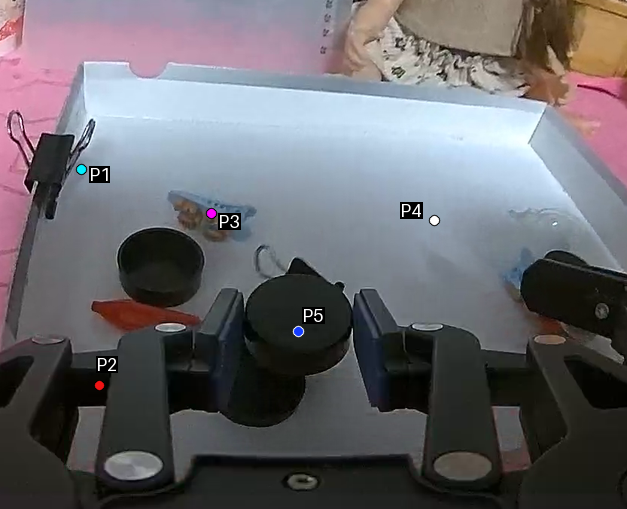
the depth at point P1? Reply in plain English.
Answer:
Point P1 appears at a camera distance of 24.7 centimetres.
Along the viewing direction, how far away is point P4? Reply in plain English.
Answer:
Along the camera's viewing axis, point P4 is 27.9 centimetres out.
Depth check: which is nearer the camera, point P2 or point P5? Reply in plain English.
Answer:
Of the two, point P2 and point P5, the one nearest the camera is point P2.
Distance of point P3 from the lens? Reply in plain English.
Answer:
The estimated depth of point P3 from the camera is 22.9 centimetres.
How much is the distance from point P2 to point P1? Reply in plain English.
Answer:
The distance separating point P2 and point P1 is roughly 18.1 centimetres.
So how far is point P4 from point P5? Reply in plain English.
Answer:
The real-world distance between point P4 and point P5 is approximately 15.4 centimetres.
